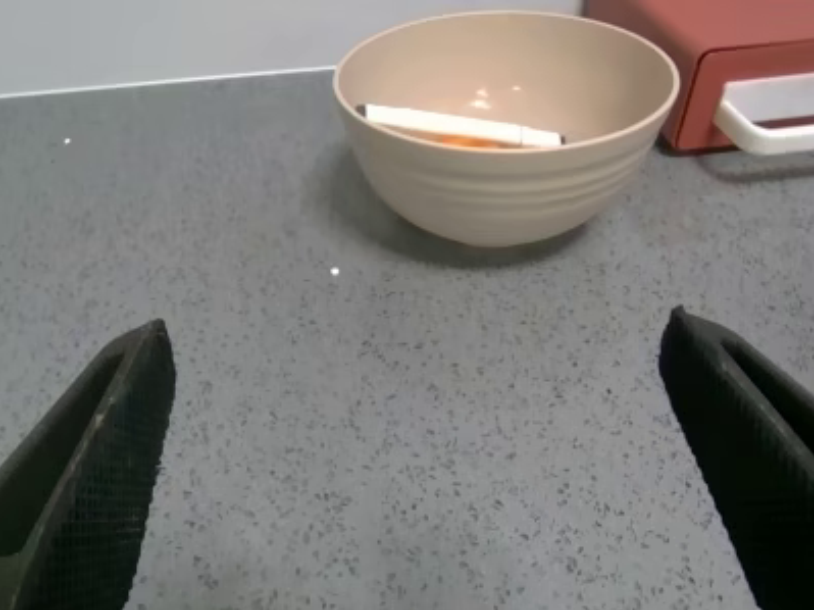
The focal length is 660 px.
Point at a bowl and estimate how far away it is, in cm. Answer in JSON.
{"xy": [537, 70], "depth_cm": 46.1}
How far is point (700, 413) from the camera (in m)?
0.10
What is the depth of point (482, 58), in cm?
46.7
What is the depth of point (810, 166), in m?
0.47
